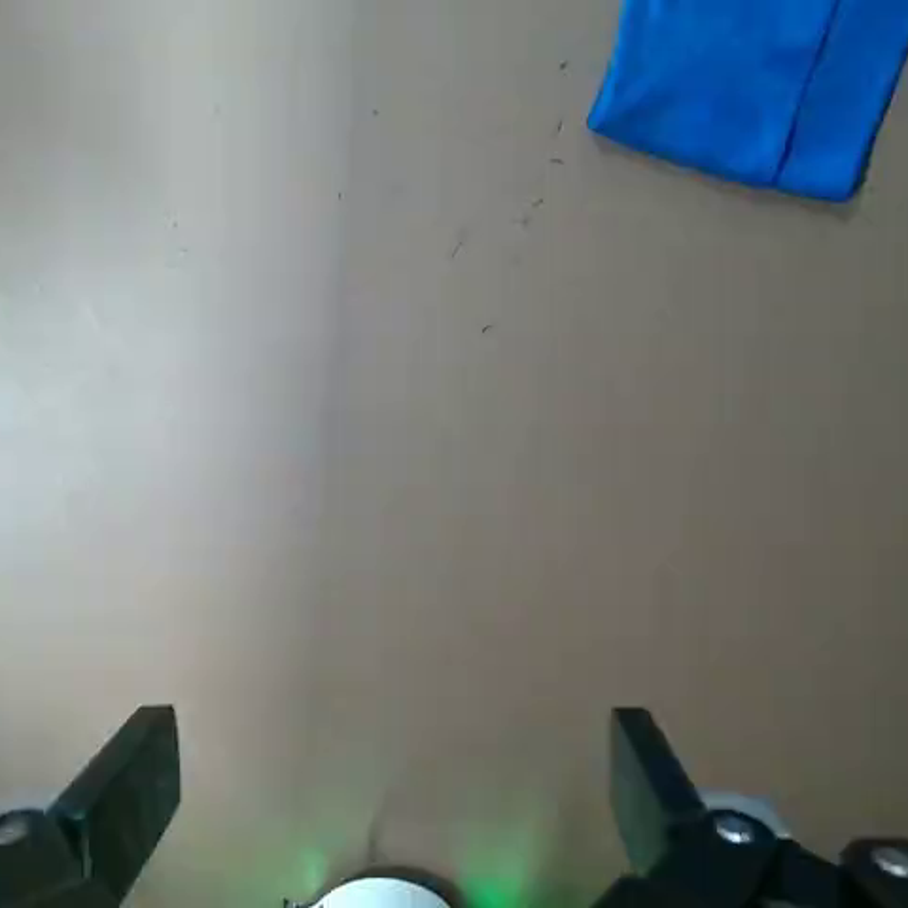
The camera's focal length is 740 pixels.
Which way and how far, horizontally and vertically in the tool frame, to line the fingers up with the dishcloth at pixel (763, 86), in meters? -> right 0.203, up 0.245
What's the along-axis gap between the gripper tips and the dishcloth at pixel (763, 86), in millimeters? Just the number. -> 315
